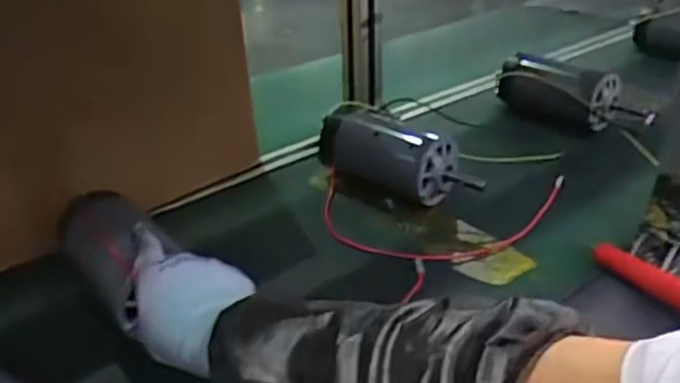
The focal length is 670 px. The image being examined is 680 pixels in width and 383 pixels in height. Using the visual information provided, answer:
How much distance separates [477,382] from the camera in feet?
1.01

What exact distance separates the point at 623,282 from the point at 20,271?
571mm

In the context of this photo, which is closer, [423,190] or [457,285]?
[457,285]

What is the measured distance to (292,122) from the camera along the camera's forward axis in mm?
1146

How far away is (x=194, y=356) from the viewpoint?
0.45 meters

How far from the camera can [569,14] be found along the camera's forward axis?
1.56 metres

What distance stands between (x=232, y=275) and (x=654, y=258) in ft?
1.29

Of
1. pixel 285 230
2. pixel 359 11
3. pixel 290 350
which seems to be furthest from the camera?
pixel 359 11

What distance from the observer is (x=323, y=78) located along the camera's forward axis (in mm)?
1133

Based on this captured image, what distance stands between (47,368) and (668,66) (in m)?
1.16

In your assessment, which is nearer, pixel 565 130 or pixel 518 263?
pixel 518 263

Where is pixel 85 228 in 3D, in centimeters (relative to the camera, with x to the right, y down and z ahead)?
(-24.2, 3.6, 63.8)

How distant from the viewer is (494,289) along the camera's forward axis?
631 millimetres

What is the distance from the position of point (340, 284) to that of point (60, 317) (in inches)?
11.12

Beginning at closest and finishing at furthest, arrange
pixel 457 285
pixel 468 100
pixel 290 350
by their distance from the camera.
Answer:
1. pixel 290 350
2. pixel 457 285
3. pixel 468 100

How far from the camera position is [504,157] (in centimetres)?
85.7

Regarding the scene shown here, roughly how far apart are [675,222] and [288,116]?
0.69 m

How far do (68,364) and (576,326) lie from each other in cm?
53.3

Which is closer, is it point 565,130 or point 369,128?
point 369,128

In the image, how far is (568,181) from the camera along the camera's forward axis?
2.697 feet

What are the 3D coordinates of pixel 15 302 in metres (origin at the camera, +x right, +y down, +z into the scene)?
(-0.321, 0.110, 0.664)

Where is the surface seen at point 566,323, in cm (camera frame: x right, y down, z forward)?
(11.1, 6.5, 33.0)

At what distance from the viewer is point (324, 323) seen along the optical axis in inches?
15.52
